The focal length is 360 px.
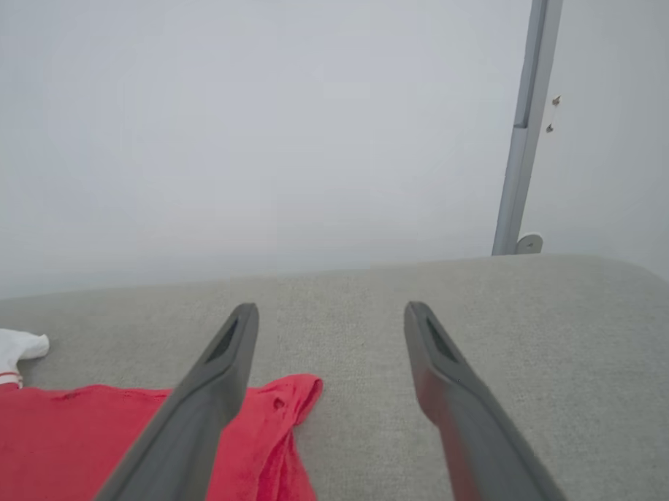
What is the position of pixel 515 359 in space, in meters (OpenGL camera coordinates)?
(0.148, -0.089, -0.301)

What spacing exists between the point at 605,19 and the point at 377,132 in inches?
13.46

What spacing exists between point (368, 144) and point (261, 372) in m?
0.352

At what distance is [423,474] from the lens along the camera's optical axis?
0.764 ft

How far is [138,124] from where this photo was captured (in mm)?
486

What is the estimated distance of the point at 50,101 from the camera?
18.17 inches

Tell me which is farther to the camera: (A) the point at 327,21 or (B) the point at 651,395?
(A) the point at 327,21

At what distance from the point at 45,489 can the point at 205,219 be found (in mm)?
395

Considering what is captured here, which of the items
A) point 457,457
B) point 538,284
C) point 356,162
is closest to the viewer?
point 457,457

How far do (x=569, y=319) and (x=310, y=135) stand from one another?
0.380m

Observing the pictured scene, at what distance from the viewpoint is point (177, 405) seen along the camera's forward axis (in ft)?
0.226

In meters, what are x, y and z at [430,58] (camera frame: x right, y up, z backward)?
(0.123, 0.247, -0.467)

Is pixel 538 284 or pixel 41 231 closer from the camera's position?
pixel 538 284

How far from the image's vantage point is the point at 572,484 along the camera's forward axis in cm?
22.0

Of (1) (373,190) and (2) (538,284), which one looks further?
(1) (373,190)

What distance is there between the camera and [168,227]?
1.877ft

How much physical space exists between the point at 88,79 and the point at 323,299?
1.362 ft

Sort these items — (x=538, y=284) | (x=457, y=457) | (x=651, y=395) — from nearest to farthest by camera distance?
(x=457, y=457), (x=651, y=395), (x=538, y=284)

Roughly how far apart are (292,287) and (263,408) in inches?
6.79

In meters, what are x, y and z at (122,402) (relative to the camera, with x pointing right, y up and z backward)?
(-0.178, -0.127, -0.295)

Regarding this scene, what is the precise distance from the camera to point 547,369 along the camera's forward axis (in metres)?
0.291

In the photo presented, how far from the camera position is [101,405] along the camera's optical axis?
293 millimetres

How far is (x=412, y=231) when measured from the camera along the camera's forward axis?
1.980ft
